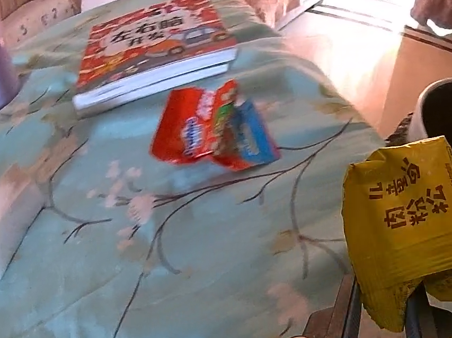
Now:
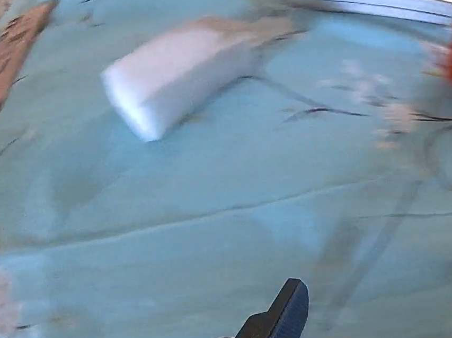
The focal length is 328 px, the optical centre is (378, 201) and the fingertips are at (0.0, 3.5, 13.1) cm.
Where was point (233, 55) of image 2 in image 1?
[21, 201]
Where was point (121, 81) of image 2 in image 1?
out of view
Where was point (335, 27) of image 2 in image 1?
[107, 128]
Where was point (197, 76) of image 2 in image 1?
[2, 230]
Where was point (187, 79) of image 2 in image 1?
out of view
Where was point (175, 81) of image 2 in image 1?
out of view
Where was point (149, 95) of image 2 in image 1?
out of view
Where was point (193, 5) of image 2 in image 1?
[18, 143]
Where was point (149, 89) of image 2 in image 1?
out of view
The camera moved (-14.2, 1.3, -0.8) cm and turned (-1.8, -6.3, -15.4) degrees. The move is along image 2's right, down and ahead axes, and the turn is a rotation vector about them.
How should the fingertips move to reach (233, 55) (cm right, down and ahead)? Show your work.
Match in image 1: (21, 201)
Lens distortion: too large to triangulate
Depth ~ 15.7 cm
Right of the camera ~ -8.1 cm
Down from the camera ~ -8.2 cm
From the fingertips = (right, down, depth) - fingertips = (-8.1, -8.2, 15.7) - (0.0, 3.5, 13.1) = (-8.1, -11.7, 2.6) cm
Between the fingers? no
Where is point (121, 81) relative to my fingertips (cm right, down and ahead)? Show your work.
Match in image 1: out of view, so can't triangulate
Depth ~ 11.8 cm
Right of the camera ~ -12.8 cm
Down from the camera ~ -6.0 cm
From the fingertips = (right, down, depth) - fingertips = (-12.8, -6.0, 11.8) - (0.0, 3.5, 13.1) = (-12.8, -9.5, -1.3) cm
Between the fingers? no
